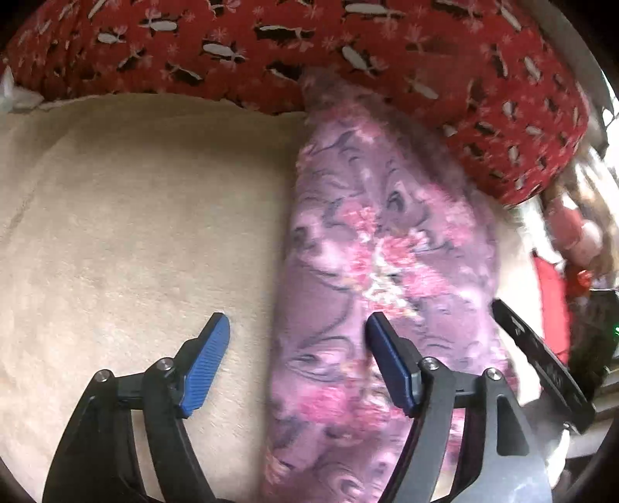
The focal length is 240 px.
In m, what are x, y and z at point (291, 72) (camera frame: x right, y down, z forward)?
(-0.004, -0.198, 0.209)

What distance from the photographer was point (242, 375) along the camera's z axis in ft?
0.366

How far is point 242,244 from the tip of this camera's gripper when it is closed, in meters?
0.050

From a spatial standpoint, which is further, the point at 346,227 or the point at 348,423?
the point at 346,227

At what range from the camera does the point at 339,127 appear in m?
0.141

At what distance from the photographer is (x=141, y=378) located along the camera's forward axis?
0.063 meters

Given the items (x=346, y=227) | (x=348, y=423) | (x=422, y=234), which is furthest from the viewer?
(x=422, y=234)

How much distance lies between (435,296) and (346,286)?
0.208 feet

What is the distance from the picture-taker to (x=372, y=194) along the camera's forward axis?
0.129m

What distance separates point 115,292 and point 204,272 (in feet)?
0.185

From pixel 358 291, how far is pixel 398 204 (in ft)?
0.220

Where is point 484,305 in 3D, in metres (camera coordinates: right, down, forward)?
(0.142, 0.039, 0.134)

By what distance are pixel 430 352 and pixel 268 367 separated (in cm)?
8.9

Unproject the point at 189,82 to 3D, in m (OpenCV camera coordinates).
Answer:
(-0.129, -0.208, 0.217)

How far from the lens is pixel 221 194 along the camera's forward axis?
0.146m

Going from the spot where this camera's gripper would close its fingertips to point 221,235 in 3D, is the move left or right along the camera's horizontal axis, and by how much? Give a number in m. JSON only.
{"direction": "left", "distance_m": 0.043}

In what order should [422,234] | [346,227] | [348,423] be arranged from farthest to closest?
[422,234] → [346,227] → [348,423]

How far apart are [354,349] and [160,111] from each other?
225 millimetres

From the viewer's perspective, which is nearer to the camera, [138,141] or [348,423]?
[348,423]

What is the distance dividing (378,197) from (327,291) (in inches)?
2.62

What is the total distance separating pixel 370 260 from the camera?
117 millimetres

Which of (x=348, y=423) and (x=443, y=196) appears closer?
(x=348, y=423)

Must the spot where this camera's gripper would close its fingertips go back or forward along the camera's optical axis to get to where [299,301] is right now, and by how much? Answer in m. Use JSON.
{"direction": "back", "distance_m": 0.026}

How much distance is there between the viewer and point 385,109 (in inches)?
6.52

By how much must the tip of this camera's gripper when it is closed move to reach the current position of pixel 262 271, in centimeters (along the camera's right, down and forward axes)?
(-1.8, -2.4, 0.6)

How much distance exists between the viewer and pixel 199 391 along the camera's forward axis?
0.071 m

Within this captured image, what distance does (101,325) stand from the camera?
0.319 ft
